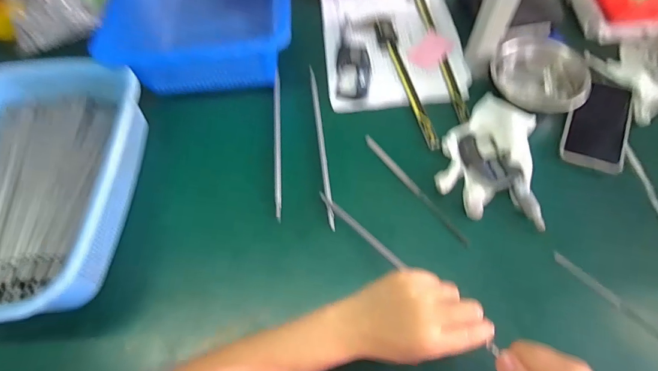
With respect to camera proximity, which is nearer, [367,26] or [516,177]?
[516,177]

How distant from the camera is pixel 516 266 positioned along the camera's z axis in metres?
0.44

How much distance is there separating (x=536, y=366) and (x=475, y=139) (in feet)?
1.00

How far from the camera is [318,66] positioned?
59.2 centimetres

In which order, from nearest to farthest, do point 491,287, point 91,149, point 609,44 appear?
point 491,287, point 91,149, point 609,44

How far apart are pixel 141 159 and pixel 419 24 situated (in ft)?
1.63

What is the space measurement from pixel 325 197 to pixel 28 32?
594mm

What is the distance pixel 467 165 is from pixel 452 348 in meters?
0.27

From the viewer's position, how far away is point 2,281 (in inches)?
16.00

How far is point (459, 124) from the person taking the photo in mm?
524

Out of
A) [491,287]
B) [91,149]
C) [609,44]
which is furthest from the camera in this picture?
[609,44]

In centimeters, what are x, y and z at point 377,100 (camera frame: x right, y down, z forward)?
(7.5, -12.9, 55.7)

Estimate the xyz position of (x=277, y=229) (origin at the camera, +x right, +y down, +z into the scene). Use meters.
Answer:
(-0.066, 0.056, 0.467)

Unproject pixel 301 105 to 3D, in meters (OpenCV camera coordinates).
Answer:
(-0.041, -0.121, 0.554)

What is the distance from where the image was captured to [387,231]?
1.503 feet

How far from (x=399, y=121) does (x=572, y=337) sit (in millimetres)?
339

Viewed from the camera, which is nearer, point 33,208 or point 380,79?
point 33,208

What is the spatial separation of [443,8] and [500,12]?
7.28 inches

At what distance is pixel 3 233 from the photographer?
438 millimetres

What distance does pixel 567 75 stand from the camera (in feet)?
1.64

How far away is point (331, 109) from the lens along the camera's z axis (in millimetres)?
557

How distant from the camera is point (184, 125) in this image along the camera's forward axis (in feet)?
1.80

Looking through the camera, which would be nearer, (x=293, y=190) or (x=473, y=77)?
(x=293, y=190)
